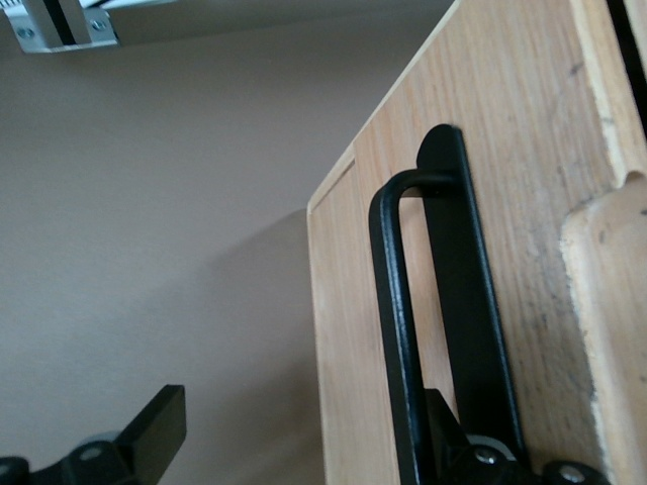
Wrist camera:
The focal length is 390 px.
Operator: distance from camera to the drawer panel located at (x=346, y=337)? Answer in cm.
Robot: approx. 27.8 centimetres
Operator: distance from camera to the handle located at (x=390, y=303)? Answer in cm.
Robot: approx. 12.8 centimetres
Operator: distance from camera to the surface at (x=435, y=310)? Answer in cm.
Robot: approx. 15.8 centimetres
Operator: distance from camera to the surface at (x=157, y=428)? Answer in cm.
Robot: approx. 12.2 centimetres
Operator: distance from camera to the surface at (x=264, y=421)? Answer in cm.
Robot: approx. 33.1 centimetres
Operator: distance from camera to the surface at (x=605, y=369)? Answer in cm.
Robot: approx. 9.9 centimetres
